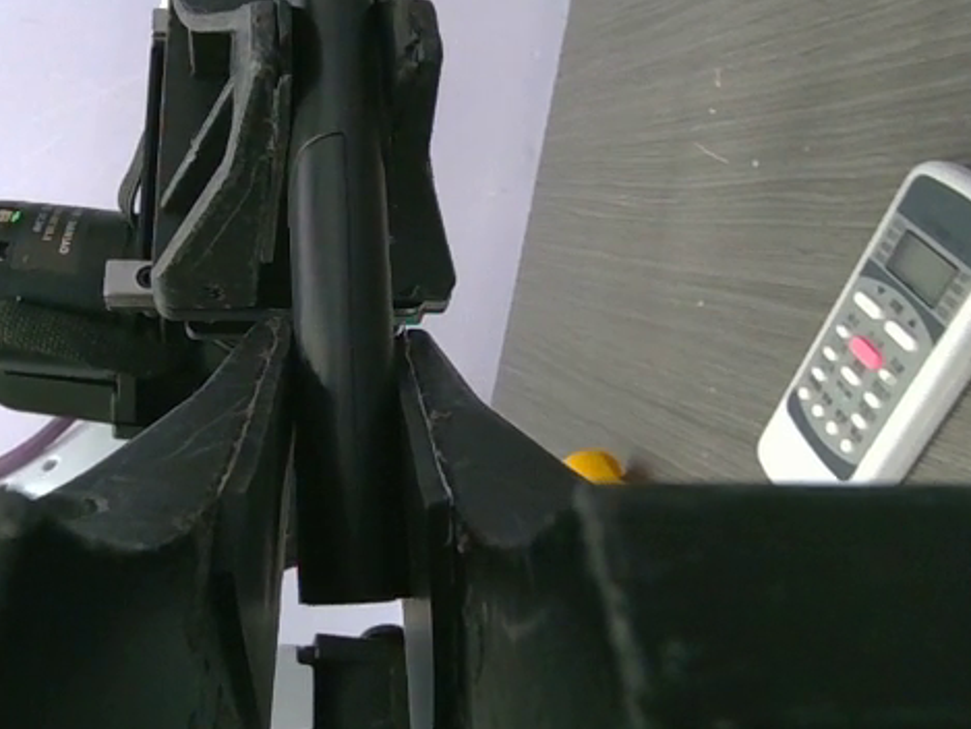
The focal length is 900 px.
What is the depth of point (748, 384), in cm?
39.1
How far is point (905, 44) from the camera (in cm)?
33.7
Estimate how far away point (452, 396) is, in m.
0.110
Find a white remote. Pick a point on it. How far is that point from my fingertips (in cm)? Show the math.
Where the fingertips would meet: at (342, 349), depth ≈ 14.9 cm
White remote: at (961, 245), depth ≈ 27.6 cm
Ahead = object depth − fingertip depth = 27.6 − 14.9 = 12.7 cm
Right of the fingertips ≈ 19.0 cm
Down from the fingertips ≈ -1.8 cm
Straight-line distance = √(ahead² + right² + down²) = √(12.7² + 19.0² + (-1.8)²) = 22.9 cm
